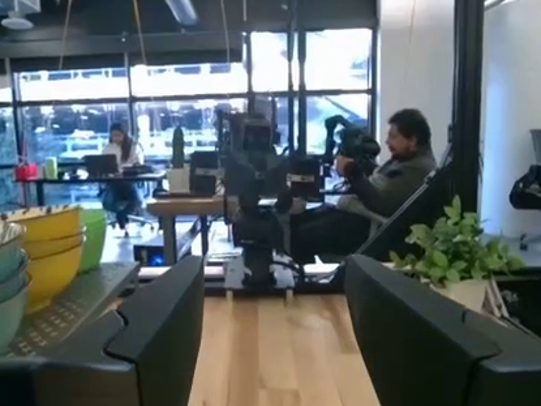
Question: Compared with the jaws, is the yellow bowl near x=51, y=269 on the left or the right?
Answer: left

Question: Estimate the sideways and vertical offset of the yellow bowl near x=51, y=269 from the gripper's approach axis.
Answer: 165 mm to the left and 113 mm down

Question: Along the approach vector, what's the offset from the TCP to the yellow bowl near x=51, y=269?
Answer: 210 mm

